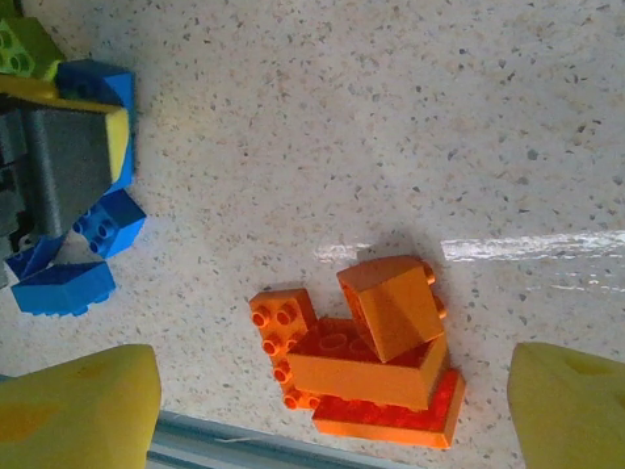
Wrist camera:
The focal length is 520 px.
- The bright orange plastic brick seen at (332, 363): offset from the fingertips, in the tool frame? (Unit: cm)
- 0.1 cm right, 9.4 cm down and 9.1 cm forward.
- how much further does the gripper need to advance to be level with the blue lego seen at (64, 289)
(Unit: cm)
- 17.6 cm.
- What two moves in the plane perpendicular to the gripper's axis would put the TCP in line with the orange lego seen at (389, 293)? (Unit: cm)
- 2.3 cm right and 5.7 cm down.
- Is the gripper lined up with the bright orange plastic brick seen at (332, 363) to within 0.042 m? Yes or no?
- No.
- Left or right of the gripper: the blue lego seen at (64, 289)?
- Left.
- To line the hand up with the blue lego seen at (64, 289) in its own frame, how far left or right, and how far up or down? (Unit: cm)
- 15.8 cm left and 12.3 cm down.
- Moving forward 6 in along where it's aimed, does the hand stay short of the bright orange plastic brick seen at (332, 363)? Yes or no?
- No.
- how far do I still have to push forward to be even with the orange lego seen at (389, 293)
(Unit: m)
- 0.092 m.
